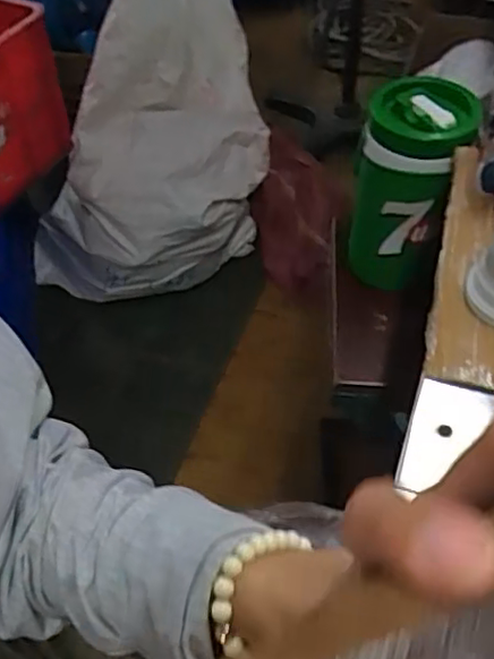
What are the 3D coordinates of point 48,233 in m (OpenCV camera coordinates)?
(-0.474, -0.228, 1.652)

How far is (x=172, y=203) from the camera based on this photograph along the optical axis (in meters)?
1.446

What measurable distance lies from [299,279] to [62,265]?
562 mm

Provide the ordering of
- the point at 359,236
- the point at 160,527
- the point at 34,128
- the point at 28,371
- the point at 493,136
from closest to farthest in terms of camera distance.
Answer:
1. the point at 160,527
2. the point at 28,371
3. the point at 493,136
4. the point at 359,236
5. the point at 34,128

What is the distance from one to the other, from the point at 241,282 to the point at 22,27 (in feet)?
2.548

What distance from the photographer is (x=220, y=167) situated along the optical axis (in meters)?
1.499

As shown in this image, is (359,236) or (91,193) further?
(91,193)

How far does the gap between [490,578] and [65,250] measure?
5.239 ft

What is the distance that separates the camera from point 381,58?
225.0 centimetres

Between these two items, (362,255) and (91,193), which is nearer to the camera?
(362,255)

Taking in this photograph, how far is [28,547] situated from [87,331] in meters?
1.378

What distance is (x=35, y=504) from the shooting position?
331 millimetres

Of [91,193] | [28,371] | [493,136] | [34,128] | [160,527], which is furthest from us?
[91,193]

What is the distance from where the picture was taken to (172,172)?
1441 mm

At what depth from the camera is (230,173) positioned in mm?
1505

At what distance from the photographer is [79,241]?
156.8 centimetres

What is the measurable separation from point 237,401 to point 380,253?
2.459 feet

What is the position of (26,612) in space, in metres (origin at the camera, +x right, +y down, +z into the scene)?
(-0.112, 0.143, 0.347)

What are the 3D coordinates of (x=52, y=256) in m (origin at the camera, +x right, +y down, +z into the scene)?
(-0.463, -0.174, 1.651)

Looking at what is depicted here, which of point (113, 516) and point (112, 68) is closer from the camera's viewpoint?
point (113, 516)

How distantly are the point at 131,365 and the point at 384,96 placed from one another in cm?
101.2

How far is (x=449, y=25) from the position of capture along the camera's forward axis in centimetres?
173.0

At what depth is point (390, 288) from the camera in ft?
2.957
